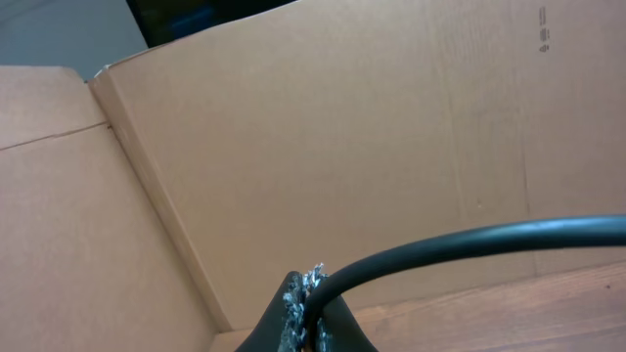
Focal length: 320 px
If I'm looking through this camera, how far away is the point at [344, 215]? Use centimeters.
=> 75.2 cm
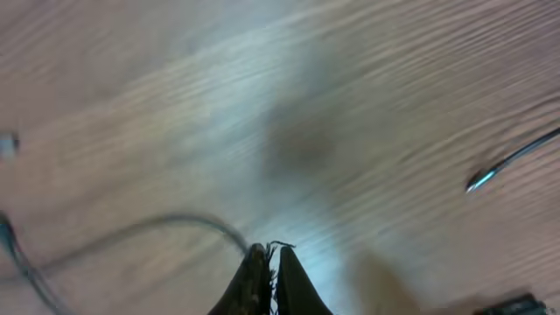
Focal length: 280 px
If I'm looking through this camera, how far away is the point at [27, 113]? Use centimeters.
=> 26.3 cm
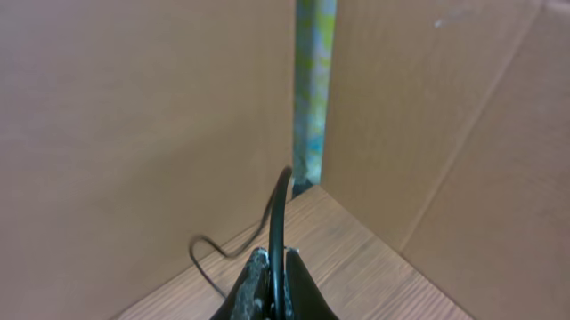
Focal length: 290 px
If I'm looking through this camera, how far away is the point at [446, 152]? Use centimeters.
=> 33.9 cm
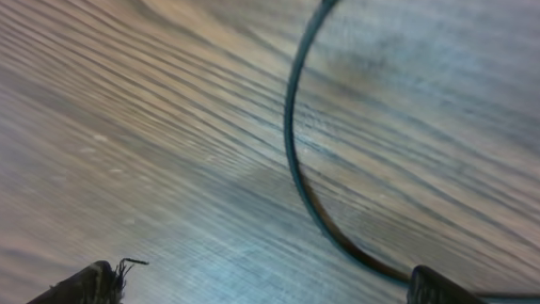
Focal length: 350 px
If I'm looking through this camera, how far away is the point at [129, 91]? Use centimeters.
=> 17.9 cm
